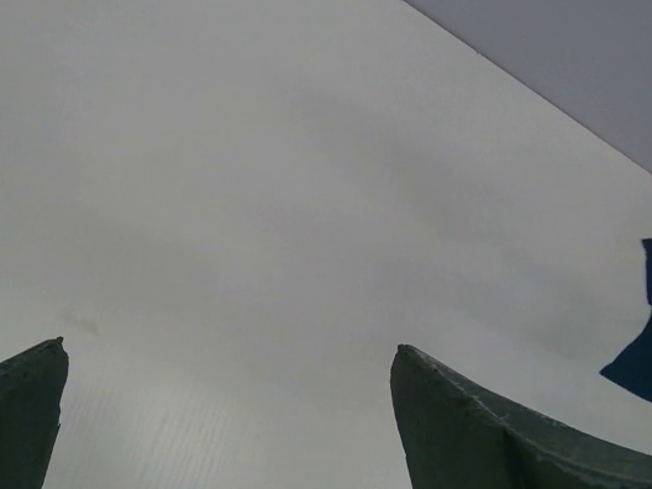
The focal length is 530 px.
What's the range from the camera to the point at column 579, row 47? A rough figure will do.

558 mm

Is the point at column 250, row 313 nearer to the point the photo was taken from than the point at column 19, row 417? Write 1 for yes and 0 for no.

0

How far away from the viewer does the point at column 495, row 264 sit? A rough figure will do.

516 mm

Which is closer to where the photo was taken from, the point at column 112, row 82 or the point at column 19, row 336?

The point at column 19, row 336

How far into the scene is the point at column 154, row 66, counting from the camera? A rough figure will do.

390 mm

